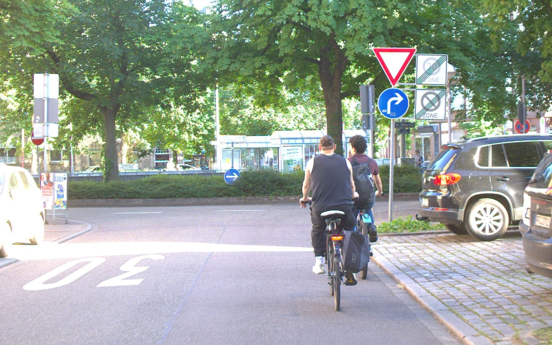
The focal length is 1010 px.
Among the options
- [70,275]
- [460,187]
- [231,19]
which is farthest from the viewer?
[231,19]

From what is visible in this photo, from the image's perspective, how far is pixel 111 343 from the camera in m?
8.28

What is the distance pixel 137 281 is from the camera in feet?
40.7

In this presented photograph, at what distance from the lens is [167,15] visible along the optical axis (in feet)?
132

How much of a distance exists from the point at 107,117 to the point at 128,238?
22078mm

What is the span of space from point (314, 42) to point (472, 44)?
21.6 feet

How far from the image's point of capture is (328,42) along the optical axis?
3577 cm

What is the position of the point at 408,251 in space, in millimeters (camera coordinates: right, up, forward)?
(2024, -1199, 15529)

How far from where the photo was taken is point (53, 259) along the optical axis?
16.0 metres

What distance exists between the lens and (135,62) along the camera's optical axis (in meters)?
38.8

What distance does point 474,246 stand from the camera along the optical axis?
15681 millimetres

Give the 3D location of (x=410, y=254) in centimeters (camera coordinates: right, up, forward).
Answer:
(200, -121, 1508)

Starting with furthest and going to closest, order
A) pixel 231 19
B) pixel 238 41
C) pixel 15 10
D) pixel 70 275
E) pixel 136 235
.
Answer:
pixel 231 19
pixel 238 41
pixel 15 10
pixel 136 235
pixel 70 275

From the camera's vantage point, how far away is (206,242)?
715 inches

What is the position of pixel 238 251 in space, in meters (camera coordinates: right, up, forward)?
(-0.60, -1.26, 16.37)

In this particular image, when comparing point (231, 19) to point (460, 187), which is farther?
point (231, 19)

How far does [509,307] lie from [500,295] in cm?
73

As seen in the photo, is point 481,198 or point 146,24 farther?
point 146,24

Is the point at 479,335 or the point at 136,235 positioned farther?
the point at 136,235

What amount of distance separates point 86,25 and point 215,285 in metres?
26.1

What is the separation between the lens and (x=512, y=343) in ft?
26.3

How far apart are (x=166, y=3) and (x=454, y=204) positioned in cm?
2639

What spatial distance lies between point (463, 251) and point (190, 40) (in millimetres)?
21645
